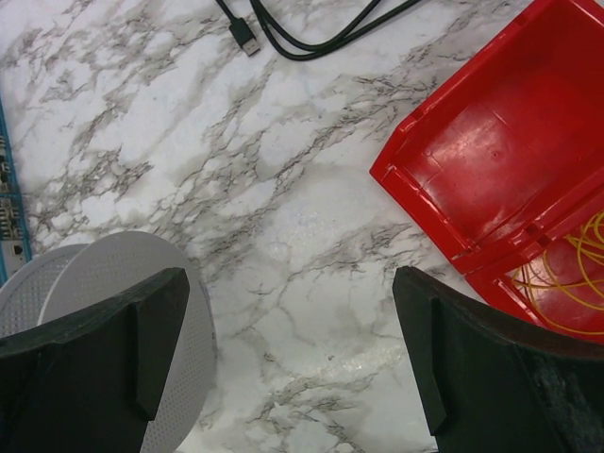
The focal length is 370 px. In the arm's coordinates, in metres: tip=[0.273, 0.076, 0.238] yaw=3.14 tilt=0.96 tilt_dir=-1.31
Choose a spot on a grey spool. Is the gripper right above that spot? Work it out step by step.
Grey spool: pixel (120, 260)
Going straight down, the gripper lands at: (379, 256)
Gap right in the picture: about -0.196 m
Gap up in the picture: about 0.002 m
Picture right, in the arm's axes = (cos(yaw), sin(yaw)) = (cos(3.14), sin(3.14)) = (-1.000, 0.002)
Picture up, in the arm's axes = (-sin(yaw), cos(yaw)) = (-0.002, -1.000)
Move = gap right * picture right + gap up * picture up = -0.196 * (-1.000, 0.002) + 0.002 * (-0.002, -1.000) = (0.196, -0.002) m
Target = tip + move = (0.273, 0.076) + (0.196, -0.002) = (0.469, 0.074) m
Length of the move = sqrt(0.196^2 + (-0.002)^2) = 0.196 m
Lined up (within 0.02 m)? 0.196 >= 0.02, so no
